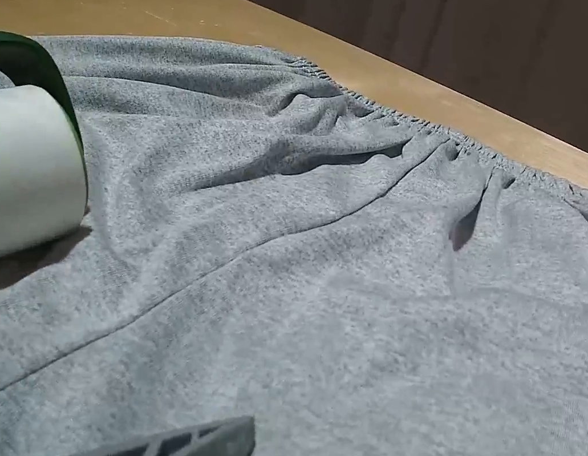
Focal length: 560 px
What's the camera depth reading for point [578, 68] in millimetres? 939
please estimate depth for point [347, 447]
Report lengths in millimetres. 124
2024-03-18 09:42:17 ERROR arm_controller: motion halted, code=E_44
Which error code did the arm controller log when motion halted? The arm controller logged error code E_44.
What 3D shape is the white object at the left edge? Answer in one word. Cylinder
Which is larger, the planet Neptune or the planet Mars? Neptune is larger
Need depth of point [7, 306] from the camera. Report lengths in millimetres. 149
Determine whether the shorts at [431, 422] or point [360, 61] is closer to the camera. shorts at [431, 422]
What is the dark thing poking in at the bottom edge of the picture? A gripper finger
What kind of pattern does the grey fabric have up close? Fine heathered speckles
